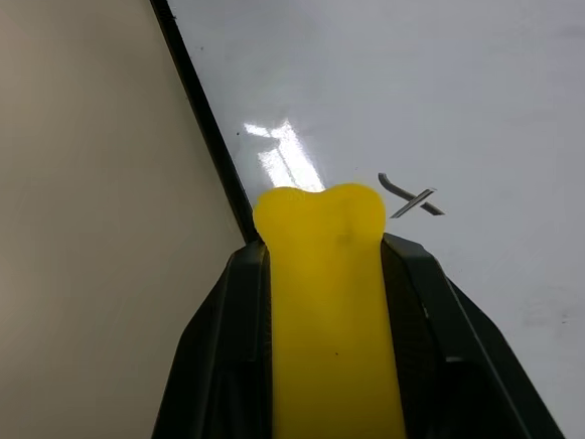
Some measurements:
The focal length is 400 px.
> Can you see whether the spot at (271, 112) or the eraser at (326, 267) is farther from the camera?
spot at (271, 112)
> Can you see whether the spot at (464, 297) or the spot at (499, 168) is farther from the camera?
spot at (499, 168)
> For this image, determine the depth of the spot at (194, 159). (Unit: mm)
124
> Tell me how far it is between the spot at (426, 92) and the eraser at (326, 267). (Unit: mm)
77
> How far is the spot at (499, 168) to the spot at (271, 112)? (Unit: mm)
76
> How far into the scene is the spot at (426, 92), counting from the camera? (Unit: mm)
133
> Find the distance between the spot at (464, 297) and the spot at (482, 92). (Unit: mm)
91
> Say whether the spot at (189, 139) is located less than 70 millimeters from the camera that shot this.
no
